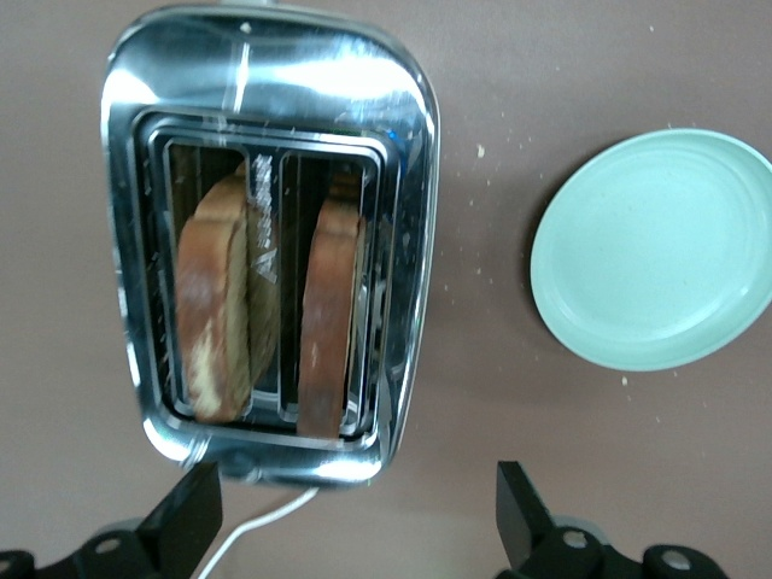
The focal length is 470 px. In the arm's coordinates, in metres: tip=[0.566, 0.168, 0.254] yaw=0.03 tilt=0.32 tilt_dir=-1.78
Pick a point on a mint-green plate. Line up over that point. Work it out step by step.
Mint-green plate: pixel (653, 253)
Spot straight below the gripper: (381, 355)
Gap right in the image ~ 0.209 m
Gap up in the image ~ -0.001 m
Image right, in the arm's axes = (cos(yaw), sin(yaw)) = (cos(0.03), sin(0.03)) = (1.000, 0.030)
Image up, in the arm's axes = (-sin(yaw), cos(yaw)) = (-0.030, 1.000)
Move = gap right * image right + gap up * image up = 0.209 * (1.000, 0.030) + (-0.001) * (-0.030, 1.000) = (0.209, 0.005) m
Goal = tip + move = (0.566, 0.168) + (0.209, 0.005) = (0.775, 0.173) m
Length of the move = sqrt(0.209**2 + 0.005**2) = 0.209 m
Lined up to begin with (within 0.02 m)? 0.209 >= 0.02, so no
